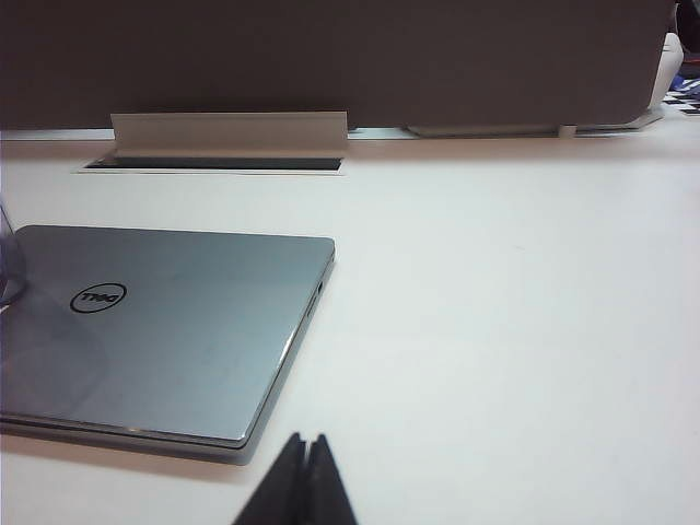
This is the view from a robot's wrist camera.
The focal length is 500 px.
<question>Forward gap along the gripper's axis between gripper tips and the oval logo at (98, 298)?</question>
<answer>Around 0.248 metres to go.</answer>
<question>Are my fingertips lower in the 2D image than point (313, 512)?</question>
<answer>No.</answer>
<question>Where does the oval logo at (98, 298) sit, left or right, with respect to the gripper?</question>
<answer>Left!</answer>
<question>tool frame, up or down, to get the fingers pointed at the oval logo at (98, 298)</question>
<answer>Move down.</answer>
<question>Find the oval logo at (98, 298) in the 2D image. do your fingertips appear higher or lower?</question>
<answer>The fingertips are lower in the 2D image.</answer>
